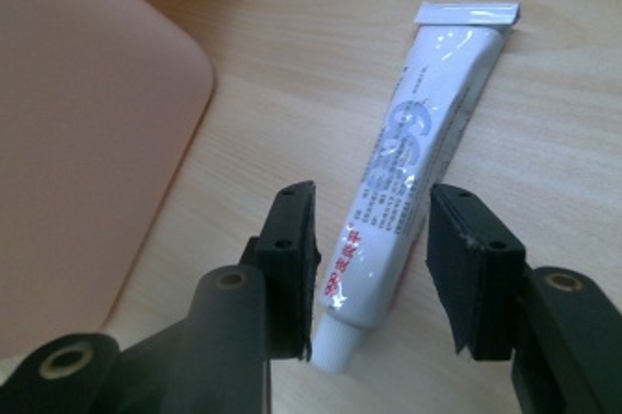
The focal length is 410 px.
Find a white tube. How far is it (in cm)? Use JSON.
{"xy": [413, 155], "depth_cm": 12.7}
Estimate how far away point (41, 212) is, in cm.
13.5
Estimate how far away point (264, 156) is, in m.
0.166
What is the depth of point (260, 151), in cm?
16.7
